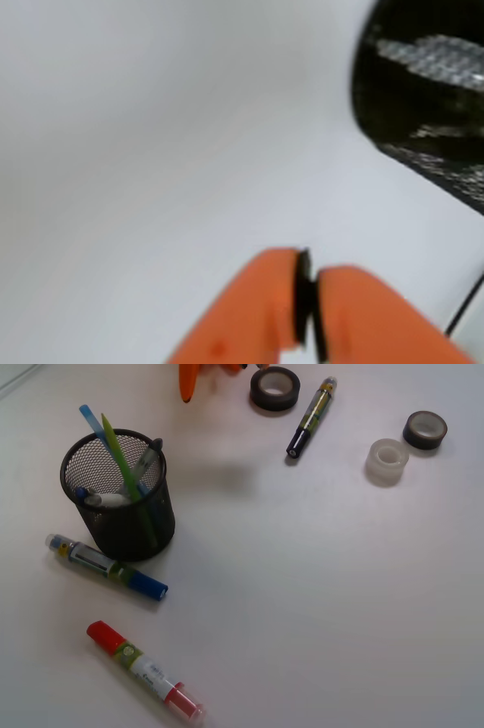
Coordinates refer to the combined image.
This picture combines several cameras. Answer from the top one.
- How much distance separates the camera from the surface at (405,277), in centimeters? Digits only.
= 31.6
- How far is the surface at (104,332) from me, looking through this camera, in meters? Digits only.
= 0.165
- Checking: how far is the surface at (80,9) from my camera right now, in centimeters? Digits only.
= 10.9
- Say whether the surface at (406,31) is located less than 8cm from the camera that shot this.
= nope
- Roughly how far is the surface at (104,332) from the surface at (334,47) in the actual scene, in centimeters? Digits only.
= 10.0
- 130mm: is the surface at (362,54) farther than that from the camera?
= yep
